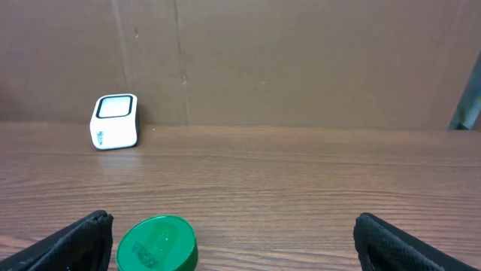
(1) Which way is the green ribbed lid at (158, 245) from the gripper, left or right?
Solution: left
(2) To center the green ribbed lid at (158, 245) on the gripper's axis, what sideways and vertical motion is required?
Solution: 0.069 m left, 0.101 m down
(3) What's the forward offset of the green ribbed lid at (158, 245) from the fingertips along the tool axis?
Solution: 0.076 m
